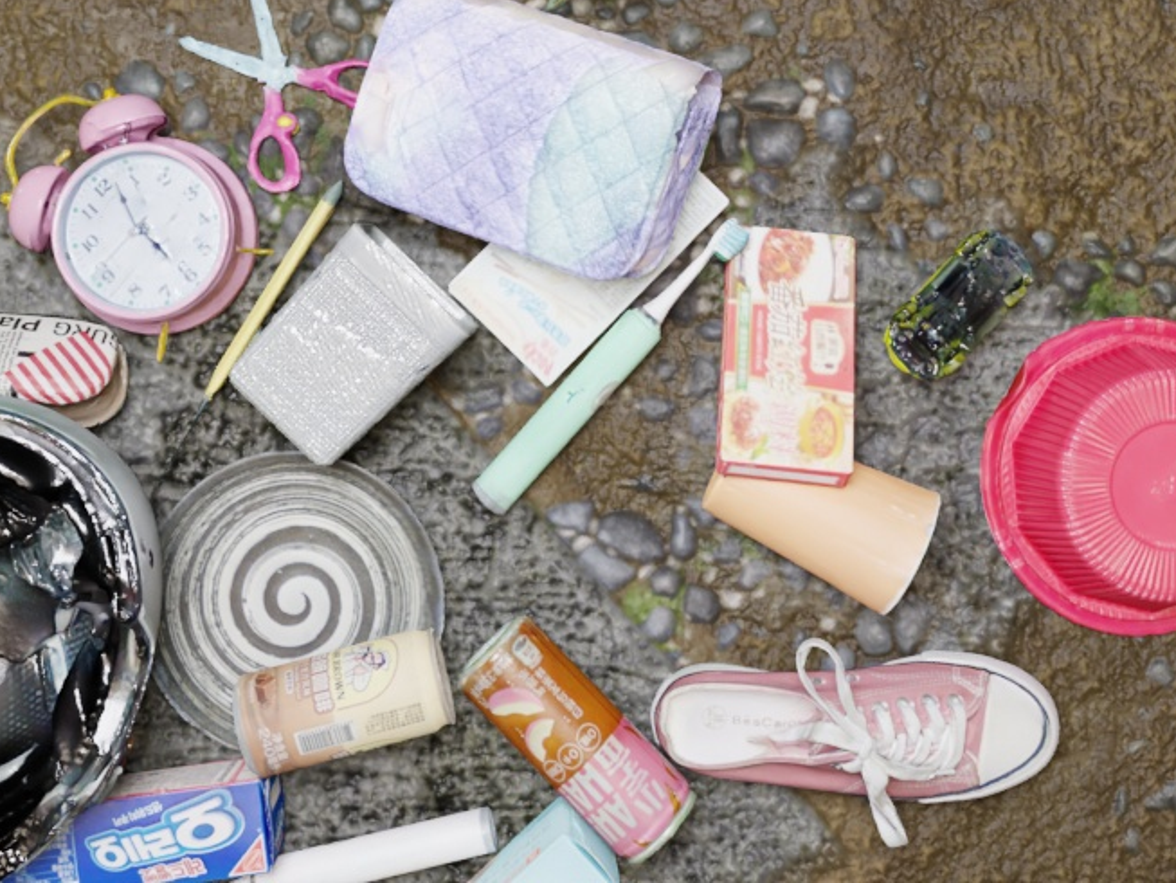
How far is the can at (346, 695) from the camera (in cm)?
93.3
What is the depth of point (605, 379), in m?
0.961
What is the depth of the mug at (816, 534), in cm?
96.6
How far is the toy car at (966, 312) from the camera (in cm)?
99.2
